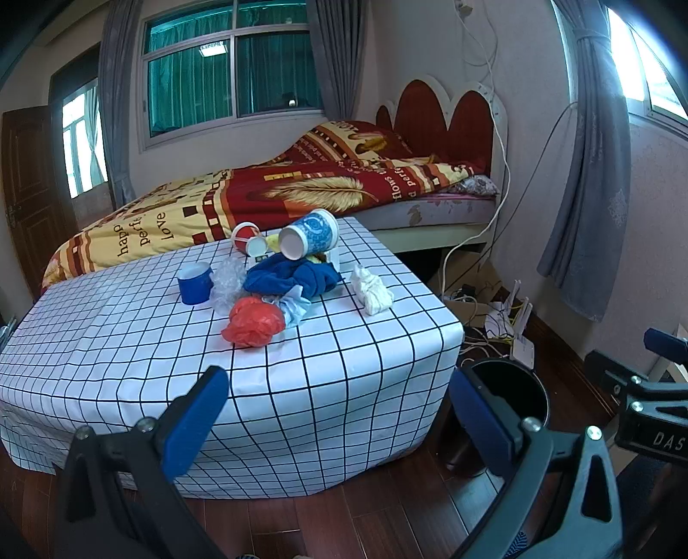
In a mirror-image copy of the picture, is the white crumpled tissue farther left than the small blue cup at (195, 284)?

yes

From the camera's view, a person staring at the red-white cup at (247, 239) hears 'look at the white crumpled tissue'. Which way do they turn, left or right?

right

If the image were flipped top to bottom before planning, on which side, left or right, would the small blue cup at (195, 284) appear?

left

